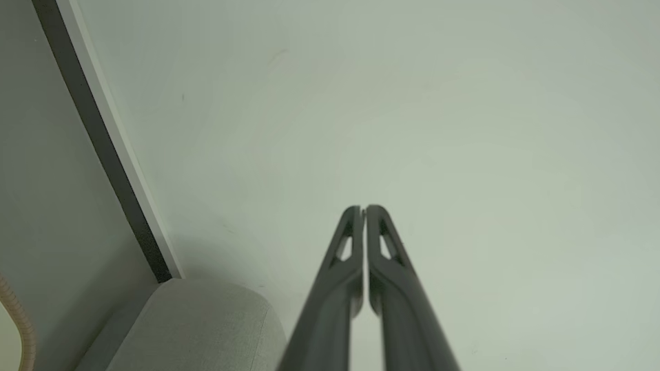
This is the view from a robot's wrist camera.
(1) The surface at (309, 255) is further than the surface at (257, 168) by how much (millimeters)? A rough figure will do. Return JSON.
Solution: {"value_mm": 118}
(2) Measure how far the surface at (309, 255) and the surface at (257, 168) are from each other. Answer in millimeters. A rough figure will do. Return JSON.
Solution: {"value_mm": 248}
(3) Say the depth of the surface at (622, 232). Answer in millimeters. A rough figure will do. Return JSON.
Solution: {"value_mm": 681}
(4) Now find how far the surface at (476, 364) is from the surface at (622, 232). Answer in millimeters. A rough figure will do. Return JSON.
Solution: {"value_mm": 583}
(5) Could you estimate how far the surface at (371, 18) is from the camera (millimeters)? A rough figure will do. Return JSON.
Solution: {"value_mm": 513}
(6) what's the real distance the surface at (448, 107) to the surface at (268, 274)
Answer in millimeters. A rough figure will do. Return JSON.
Solution: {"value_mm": 571}
(7) Need the closer of the surface at (268, 274) and the surface at (448, 107) to the camera. Return JSON.
Solution: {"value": "surface at (448, 107)"}
(8) How far back from the lens is the surface at (476, 364) (millimeters)? A rough figure will do. Return JSON.
Solution: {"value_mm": 995}
